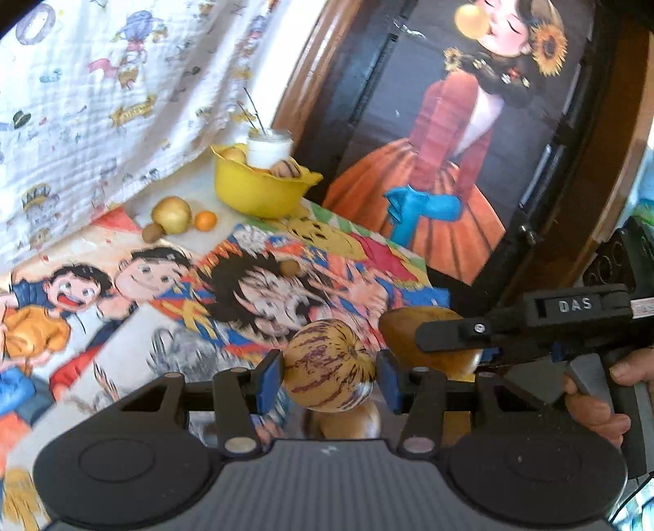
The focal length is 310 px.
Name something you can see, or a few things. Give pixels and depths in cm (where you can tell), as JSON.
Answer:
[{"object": "hanging white cloth", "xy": [82, 102]}, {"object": "yellow apple", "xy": [173, 213], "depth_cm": 35.9}, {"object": "yellow bowl", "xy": [258, 192], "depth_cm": 48.1}, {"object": "kiwi", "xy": [151, 233], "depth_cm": 34.2}, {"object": "striped melon", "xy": [329, 364], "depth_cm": 13.1}, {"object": "cartoon cloth", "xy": [123, 286], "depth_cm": 26.7}]

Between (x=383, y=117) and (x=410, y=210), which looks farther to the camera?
(x=410, y=210)

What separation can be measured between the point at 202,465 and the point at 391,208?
925 mm

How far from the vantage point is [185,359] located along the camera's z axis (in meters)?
0.230

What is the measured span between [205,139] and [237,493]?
529mm

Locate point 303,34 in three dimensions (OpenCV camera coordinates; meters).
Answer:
(-0.059, -0.549, 0.504)

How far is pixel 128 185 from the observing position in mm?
312

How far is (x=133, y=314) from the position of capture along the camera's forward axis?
0.772 feet

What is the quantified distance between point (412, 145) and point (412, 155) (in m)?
0.030

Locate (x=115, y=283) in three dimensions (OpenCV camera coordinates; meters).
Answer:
(-0.228, 0.001, 0.264)

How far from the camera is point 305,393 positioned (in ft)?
0.428

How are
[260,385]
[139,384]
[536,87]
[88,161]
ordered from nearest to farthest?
[260,385], [139,384], [88,161], [536,87]

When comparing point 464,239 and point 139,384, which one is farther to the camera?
point 464,239

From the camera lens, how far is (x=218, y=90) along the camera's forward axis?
1.264 feet

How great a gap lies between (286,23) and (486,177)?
726 mm

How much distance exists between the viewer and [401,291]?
18.66 inches

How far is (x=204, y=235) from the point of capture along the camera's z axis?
41.9cm

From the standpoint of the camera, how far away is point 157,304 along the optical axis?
0.859 ft
